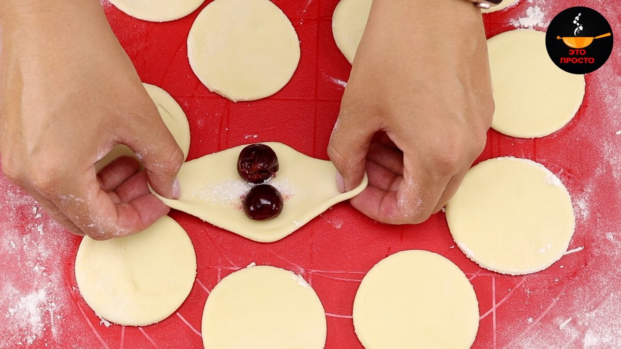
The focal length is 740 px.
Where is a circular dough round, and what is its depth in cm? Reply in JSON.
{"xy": [263, 312], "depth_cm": 41.9}
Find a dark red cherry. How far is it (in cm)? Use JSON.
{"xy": [257, 163], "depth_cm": 41.8}
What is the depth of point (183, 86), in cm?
45.4
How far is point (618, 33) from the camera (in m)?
0.461
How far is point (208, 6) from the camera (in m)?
0.455
